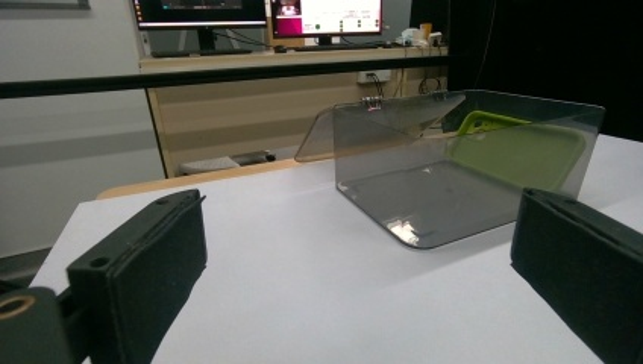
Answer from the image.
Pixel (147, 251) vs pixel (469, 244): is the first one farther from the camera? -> No.
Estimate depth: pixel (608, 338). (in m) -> 0.066 meters.
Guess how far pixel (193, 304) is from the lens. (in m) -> 0.230 meters.
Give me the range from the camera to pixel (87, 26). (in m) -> 1.086 meters.
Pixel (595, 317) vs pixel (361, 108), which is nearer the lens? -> Pixel (595, 317).
